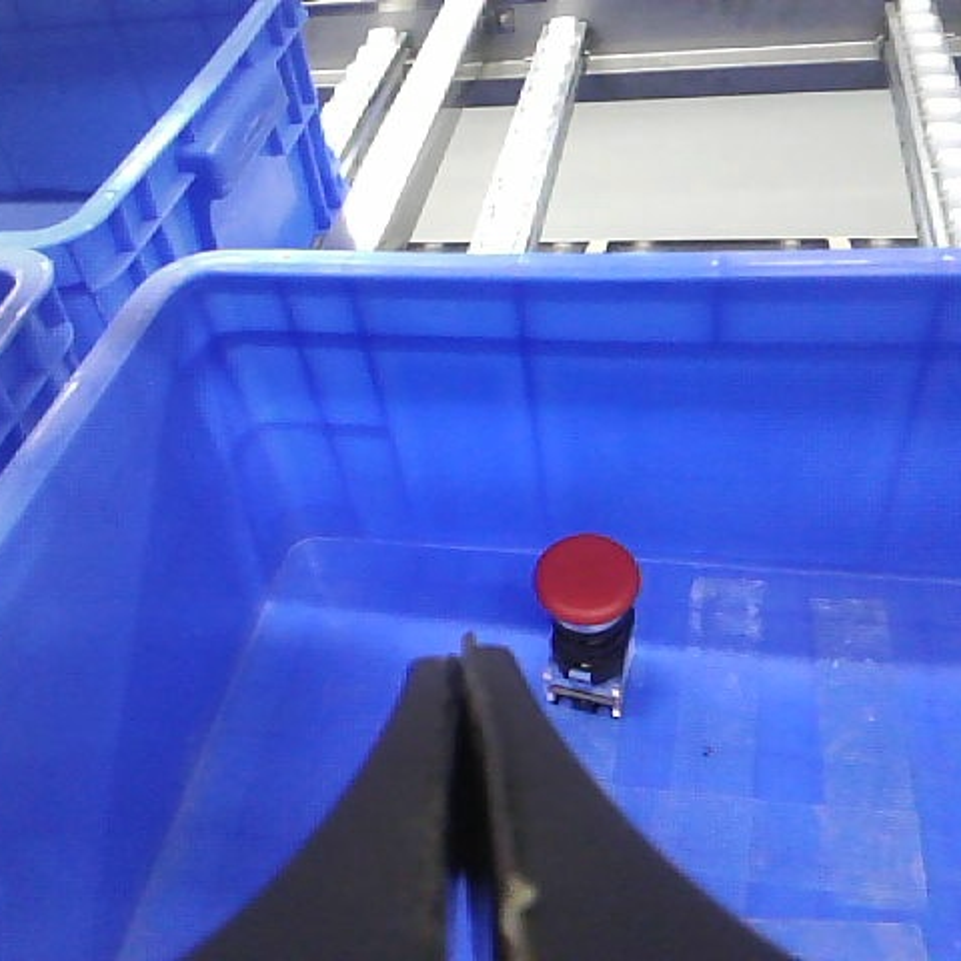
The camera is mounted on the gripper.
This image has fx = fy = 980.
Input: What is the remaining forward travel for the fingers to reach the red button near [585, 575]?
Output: 21.7 cm
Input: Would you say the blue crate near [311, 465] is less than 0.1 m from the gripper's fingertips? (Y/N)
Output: N
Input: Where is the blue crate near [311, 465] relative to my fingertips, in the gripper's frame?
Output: left by 6.2 cm, down by 8.6 cm and forward by 31.3 cm
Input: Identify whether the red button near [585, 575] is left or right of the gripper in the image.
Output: right
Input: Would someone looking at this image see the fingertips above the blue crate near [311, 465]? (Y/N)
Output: N
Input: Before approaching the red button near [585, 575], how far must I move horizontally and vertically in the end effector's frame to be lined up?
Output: right by 4.9 cm and down by 9.2 cm
